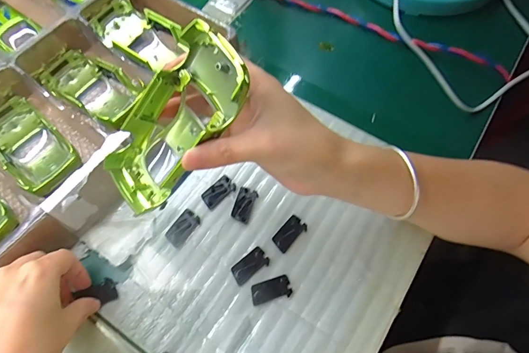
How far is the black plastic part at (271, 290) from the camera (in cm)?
29.4
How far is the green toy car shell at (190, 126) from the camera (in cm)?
23.7
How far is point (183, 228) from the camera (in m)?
0.314
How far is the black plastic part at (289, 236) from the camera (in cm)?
31.3
